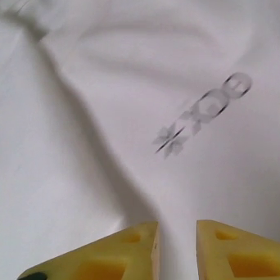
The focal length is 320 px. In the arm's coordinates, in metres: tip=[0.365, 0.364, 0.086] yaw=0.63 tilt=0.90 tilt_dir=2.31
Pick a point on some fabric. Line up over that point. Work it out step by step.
Fabric: pixel (116, 41)
Spot straight below the gripper: (197, 248)
Error right in the picture ≈ -0.048 m
Error up in the picture ≈ 0.128 m
Picture right, in the arm's axes = (cos(yaw), sin(yaw)) = (cos(0.63), sin(0.63)) = (0.808, 0.589)
Picture up, in the arm's axes = (-sin(yaw), cos(yaw)) = (-0.589, 0.808)
Move = error right · picture right + error up · picture up = -0.048 · (0.808, 0.589) + 0.128 · (-0.589, 0.808) = (-0.114, 0.075) m
Goal = tip + move = (0.365, 0.364) + (-0.114, 0.075) = (0.251, 0.439) m
Length of the move = √((-0.114)² + 0.075²) = 0.136 m
Lined up before the move (within 0.02 m)? 0.136 ≥ 0.02, so no
